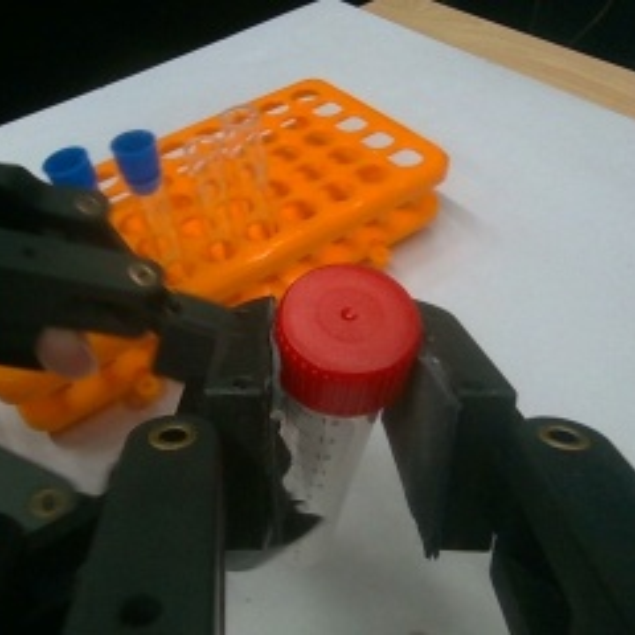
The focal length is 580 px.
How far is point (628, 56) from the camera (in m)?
1.395
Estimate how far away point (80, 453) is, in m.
0.255
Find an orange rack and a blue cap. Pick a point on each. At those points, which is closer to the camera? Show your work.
Orange rack: pixel (353, 170), depth ≈ 29.3 cm
Blue cap: pixel (136, 144), depth ≈ 20.2 cm
Depths: 20.2 < 29.3
Closer to the camera: blue cap
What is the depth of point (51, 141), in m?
0.435
